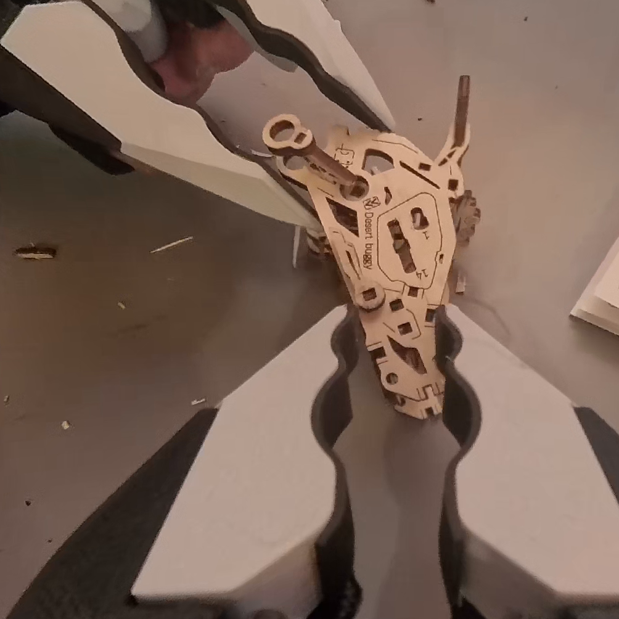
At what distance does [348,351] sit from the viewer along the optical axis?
119 mm

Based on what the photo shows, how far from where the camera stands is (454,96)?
245 mm

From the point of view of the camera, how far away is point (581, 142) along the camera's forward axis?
21.2 cm

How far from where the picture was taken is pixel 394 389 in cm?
14.7

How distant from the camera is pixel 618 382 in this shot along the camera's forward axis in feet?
0.536

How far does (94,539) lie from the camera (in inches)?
2.87

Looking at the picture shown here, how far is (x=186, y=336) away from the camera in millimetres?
231

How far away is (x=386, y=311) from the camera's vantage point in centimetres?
15.1

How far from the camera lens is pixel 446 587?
147mm

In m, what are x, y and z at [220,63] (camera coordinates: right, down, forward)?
(-0.032, -0.099, 0.225)
